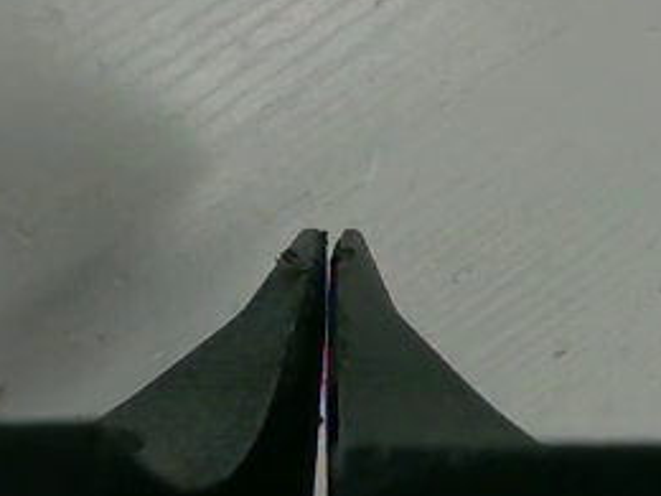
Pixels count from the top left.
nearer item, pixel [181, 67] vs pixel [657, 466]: pixel [657, 466]
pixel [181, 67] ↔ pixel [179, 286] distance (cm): 4.1
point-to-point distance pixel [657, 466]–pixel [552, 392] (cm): 20.5
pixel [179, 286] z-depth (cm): 18.7
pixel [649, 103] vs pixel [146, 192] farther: pixel [649, 103]
